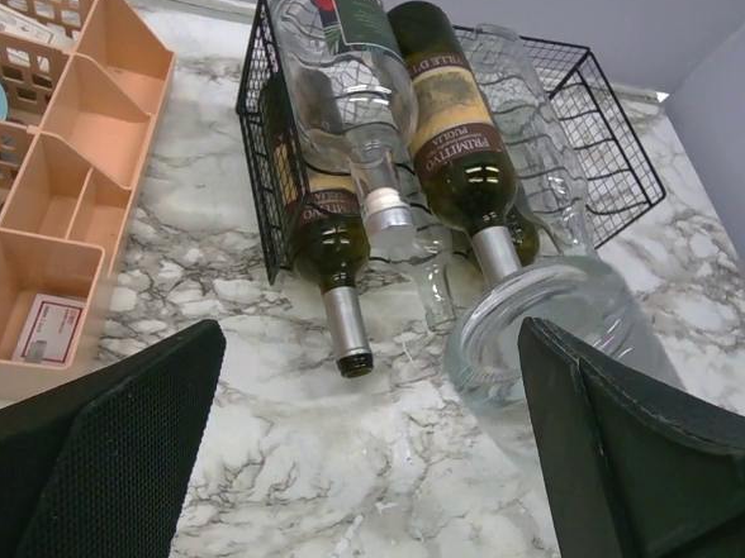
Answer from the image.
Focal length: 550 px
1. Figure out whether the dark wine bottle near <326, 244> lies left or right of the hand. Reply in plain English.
My answer: left.
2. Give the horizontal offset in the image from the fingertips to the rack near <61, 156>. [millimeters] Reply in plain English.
Around 233 mm to the left.
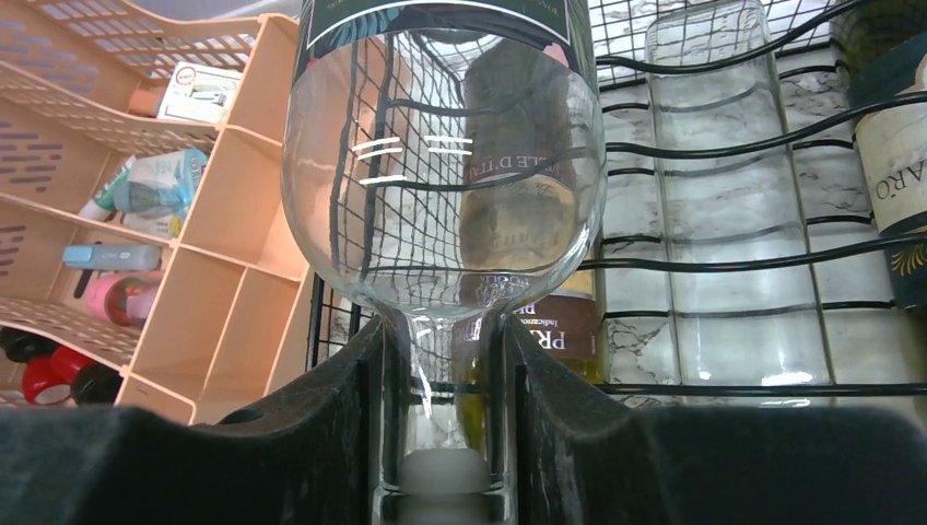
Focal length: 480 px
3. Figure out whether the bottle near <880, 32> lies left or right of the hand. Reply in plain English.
My answer: right.
